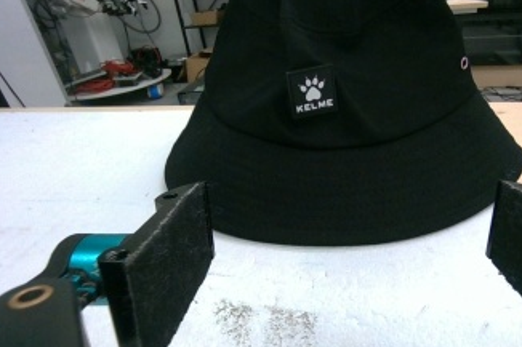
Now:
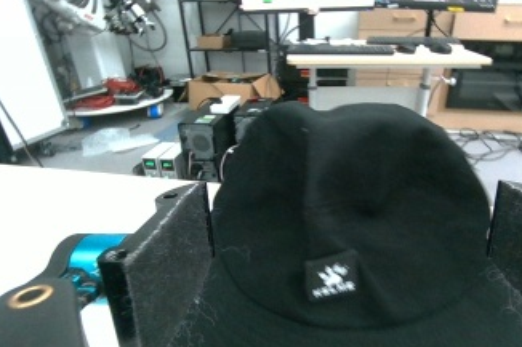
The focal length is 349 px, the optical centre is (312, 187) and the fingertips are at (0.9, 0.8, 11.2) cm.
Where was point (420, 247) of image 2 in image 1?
[396, 75]
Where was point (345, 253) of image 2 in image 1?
[322, 67]
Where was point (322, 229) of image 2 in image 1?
[298, 39]
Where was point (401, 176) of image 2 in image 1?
[374, 12]
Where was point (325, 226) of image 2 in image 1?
[301, 38]
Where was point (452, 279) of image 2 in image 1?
[430, 103]
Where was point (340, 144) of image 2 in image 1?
out of view
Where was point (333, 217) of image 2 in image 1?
[309, 39]
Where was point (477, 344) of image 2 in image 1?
[456, 158]
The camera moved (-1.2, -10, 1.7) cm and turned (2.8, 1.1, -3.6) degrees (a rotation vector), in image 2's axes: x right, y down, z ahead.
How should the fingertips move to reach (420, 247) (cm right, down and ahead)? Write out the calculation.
Same point in image 1: (396, 75)
Lens distortion: small
With the camera's turn undone = (396, 75) rotated by (-2.8, -1.1, 3.6) degrees = (394, 99)
Parallax in y = 99 - 247 = -148 px
Pixels from centre = 99 - 187 = -88 px
Depth = (focal length · move down - pixels from centre · move ahead) / parallax = (349 · (-10) - (-88) · 1.7) / (-148) = (-3490 - (-149.6)) / (-148) = -3340.4 / (-148) = 22.6 cm
Right of the camera = (x - centre x) · depth / focal length = (420 - 312) · 22.6 / 349 = 7.0 cm
Down from the camera = (y - centre y) · depth / focal length = (247 - 187) · 22.6 / 349 = 3.9 cm
Offset = (right, down, depth) - fingertips = (7.0, 3.9, 22.6) - (0.9, 0.8, 11.2) = (6.1, 3.1, 11.4) cm
Is that point where the fingertips would close? no
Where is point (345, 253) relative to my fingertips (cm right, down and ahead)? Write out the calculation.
Same point in image 1: (322, 67)
Lens distortion: small
With the camera's turn undone = (322, 67) rotated by (-2.8, -1.1, 3.6) degrees = (322, 86)
Parallax in y = 86 - 253 = -167 px
Pixels from centre = 86 - 187 = -101 px
Depth = (focal length · move down - pixels from centre · move ahead) / parallax = (349 · (-10) - (-101) · 1.7) / (-167) = (-3490 - (-171.7)) / (-167) = -3318.3 / (-167) = 19.9 cm
Right of the camera = (x - centre x) · depth / focal length = (345 - 312) · 19.9 / 349 = 1.9 cm
Down from the camera = (y - centre y) · depth / focal length = (253 - 187) · 19.9 / 349 = 3.8 cm
Offset = (right, down, depth) - fingertips = (1.9, 3.8, 19.9) - (0.9, 0.8, 11.2) = (1.0, 3.0, 8.7) cm
Is that point where the fingertips would close? no
